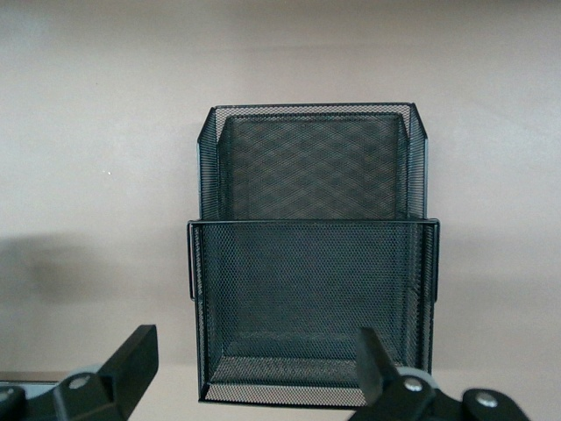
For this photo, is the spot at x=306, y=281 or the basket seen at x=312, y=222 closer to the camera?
The closer one is the basket seen at x=312, y=222.
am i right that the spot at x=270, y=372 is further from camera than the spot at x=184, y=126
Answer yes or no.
No
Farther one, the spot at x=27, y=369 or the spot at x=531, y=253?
The more distant is the spot at x=27, y=369.
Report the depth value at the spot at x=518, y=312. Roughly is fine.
It's roughly 481 millimetres from the lens.
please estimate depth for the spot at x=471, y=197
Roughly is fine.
Depth: 473 millimetres.
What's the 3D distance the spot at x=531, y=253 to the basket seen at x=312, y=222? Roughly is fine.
About 347 millimetres.
